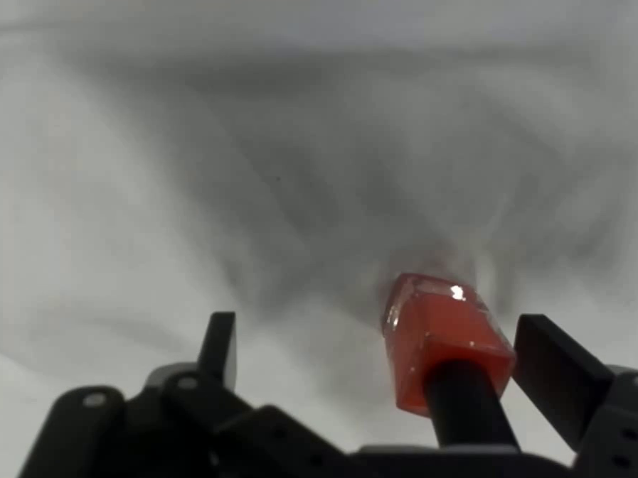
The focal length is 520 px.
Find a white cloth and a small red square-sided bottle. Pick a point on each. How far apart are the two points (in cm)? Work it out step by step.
White cloth: pixel (119, 167), depth ≈ 17.4 cm
Small red square-sided bottle: pixel (442, 327), depth ≈ 14.7 cm
Gap across the image ≈ 11.1 cm
Depth gap = 17.4 - 14.7 = 2.7 cm
Straight-line distance = sqrt(gap across the image^2 + depth gap^2) = sqrt(11.1^2 + 2.7^2) = 11.4 cm
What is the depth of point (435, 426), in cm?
13.1
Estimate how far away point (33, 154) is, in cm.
17.5
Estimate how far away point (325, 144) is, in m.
0.165
